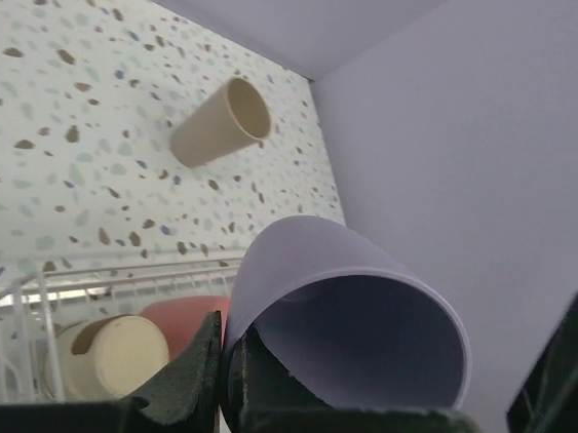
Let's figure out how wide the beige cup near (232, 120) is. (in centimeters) 7.5
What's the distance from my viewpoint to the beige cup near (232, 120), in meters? 0.482
